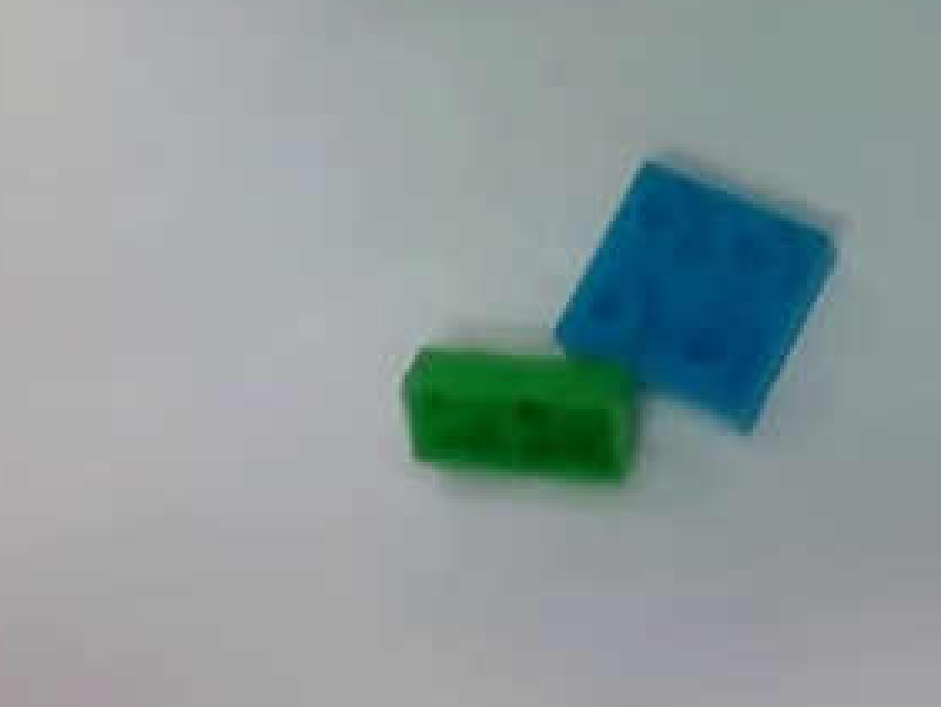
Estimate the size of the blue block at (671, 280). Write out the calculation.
True size: about 3.2 cm
Endpoints: (600, 245), (796, 341)
Size in the image = sqrt((796 - 600)^2 + (341 - 245)^2) = 218 px
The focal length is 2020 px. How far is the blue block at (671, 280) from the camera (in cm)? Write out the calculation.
Depth = focal length * true size / size in the image = 2020 * 3.2 / 218 = 29.7 cm
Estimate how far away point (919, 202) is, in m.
0.302
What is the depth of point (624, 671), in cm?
28.0
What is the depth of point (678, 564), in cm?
28.5
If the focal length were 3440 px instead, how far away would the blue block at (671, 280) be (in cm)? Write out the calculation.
Depth = focal length * true size / size in the image = 3440 * 3.2 / 218 = 50.5 cm
